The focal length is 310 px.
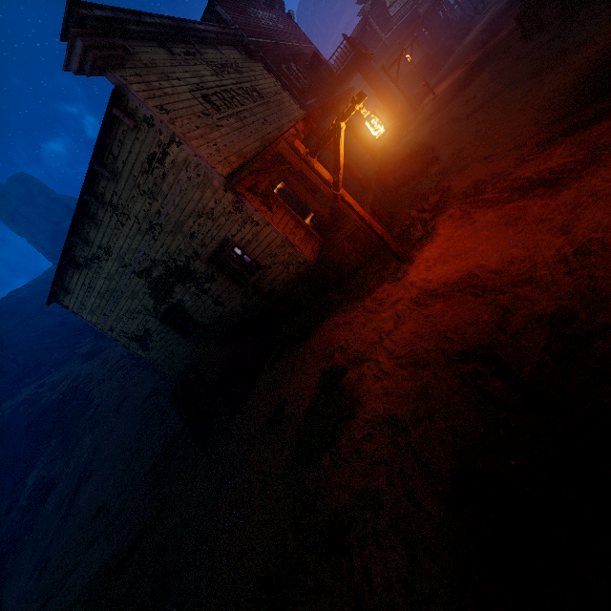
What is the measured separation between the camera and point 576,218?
3.96 metres

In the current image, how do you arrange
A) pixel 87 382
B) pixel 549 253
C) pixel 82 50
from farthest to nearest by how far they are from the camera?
pixel 87 382 > pixel 82 50 > pixel 549 253

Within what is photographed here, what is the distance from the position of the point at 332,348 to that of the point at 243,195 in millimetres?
4643

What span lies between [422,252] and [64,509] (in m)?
22.4

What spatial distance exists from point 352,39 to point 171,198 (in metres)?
18.1

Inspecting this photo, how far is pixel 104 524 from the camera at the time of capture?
1109 cm

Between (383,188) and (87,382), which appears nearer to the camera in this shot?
(383,188)

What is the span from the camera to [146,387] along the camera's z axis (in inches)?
797

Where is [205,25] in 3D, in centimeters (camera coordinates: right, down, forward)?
(-368, -1033, 1127)

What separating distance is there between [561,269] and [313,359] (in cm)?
481

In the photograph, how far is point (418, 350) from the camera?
4566 mm

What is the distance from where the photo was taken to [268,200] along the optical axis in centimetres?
880

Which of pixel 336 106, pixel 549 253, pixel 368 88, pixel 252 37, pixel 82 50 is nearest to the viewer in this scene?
pixel 549 253

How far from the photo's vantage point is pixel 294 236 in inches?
345

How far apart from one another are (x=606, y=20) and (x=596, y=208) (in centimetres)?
727

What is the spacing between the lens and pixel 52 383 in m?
31.3

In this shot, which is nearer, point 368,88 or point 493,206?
point 493,206

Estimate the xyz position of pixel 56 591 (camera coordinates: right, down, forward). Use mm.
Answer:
(-8141, 9359, 10000)

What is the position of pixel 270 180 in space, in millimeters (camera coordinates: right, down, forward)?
(-1076, -3849, 9438)

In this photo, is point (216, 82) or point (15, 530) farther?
point (15, 530)

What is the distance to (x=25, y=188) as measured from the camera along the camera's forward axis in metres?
79.6

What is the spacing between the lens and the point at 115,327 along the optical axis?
13148mm

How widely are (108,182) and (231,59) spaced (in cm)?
769
